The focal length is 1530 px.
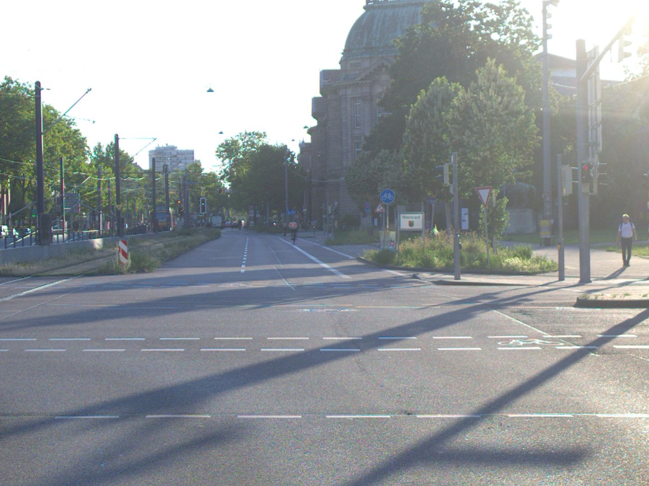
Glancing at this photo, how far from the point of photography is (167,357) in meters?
17.3

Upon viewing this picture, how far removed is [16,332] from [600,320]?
876 cm

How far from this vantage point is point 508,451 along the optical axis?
10.4 metres

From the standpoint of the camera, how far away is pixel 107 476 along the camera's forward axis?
9162 mm

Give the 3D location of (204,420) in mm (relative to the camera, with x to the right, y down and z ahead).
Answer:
(-926, 1366, 11810)

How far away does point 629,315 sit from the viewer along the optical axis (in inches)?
952

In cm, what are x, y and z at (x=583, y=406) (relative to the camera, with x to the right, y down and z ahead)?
(216, 135, 1282)

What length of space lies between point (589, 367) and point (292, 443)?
20.3 feet

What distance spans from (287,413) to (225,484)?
3.35 m

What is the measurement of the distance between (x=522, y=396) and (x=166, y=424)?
3.60 meters

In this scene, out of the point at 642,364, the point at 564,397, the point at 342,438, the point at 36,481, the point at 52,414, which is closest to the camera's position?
the point at 36,481

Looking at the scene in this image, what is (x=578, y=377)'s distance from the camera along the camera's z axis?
15027 mm

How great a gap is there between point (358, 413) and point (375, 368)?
12.4ft

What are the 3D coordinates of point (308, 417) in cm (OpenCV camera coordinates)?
(-12, 136, 1192)

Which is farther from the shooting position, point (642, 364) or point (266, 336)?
point (266, 336)

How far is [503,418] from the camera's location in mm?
11903

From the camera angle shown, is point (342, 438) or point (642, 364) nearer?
point (342, 438)

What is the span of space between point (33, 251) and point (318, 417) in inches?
1687

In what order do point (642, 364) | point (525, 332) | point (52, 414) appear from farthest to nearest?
point (525, 332)
point (642, 364)
point (52, 414)

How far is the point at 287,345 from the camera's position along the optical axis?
740 inches

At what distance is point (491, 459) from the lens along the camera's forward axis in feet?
32.7

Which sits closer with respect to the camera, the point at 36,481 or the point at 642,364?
the point at 36,481

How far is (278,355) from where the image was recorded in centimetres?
1752
